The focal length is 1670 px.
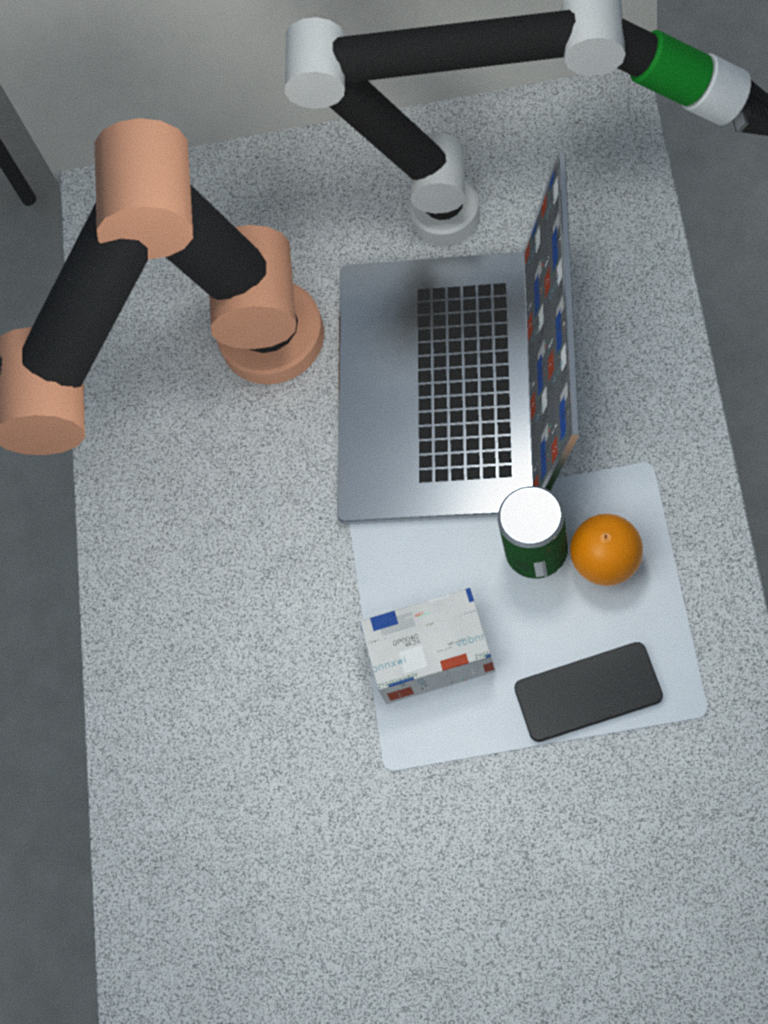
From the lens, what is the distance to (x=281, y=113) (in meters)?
2.19

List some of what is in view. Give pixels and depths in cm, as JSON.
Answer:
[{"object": "laptop", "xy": [457, 376], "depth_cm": 203.2}, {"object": "can", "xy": [533, 532], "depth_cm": 183.7}]

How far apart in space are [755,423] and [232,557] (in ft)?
3.62

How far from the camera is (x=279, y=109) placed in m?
2.18

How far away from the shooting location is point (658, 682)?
1859 mm

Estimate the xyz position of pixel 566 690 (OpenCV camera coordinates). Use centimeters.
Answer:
(20.5, 20.0, 186.9)

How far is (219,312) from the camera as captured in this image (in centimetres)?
193.6

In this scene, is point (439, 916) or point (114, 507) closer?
point (439, 916)

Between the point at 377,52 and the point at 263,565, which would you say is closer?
the point at 377,52

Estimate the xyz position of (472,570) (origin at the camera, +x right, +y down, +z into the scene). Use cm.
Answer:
(10.3, 6.8, 194.8)

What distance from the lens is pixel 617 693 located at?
1.86 meters

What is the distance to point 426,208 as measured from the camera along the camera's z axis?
2.05m

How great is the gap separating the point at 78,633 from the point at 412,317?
99.7 cm

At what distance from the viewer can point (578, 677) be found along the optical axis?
1.87 meters

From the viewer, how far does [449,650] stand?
6.074 ft

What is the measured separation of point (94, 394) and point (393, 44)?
600mm

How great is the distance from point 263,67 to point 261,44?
44 millimetres

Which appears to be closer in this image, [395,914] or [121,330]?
[395,914]
